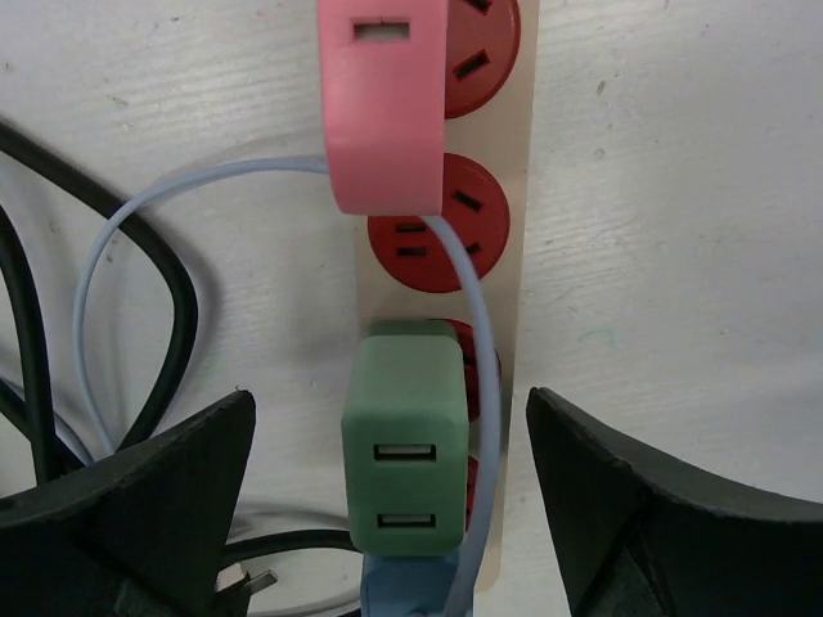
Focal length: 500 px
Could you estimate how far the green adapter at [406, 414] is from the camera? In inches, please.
The green adapter at [406, 414] sits about 4.0 in away.
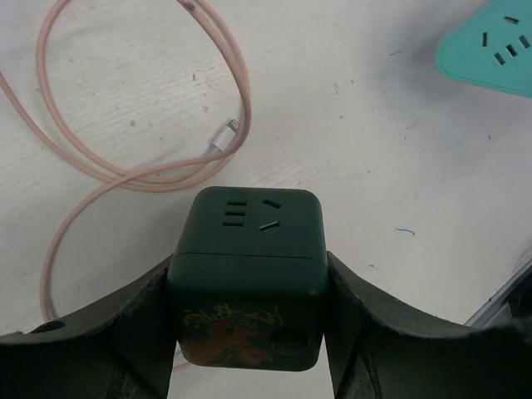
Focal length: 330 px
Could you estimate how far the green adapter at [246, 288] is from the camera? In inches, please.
The green adapter at [246, 288] sits about 4.0 in away.
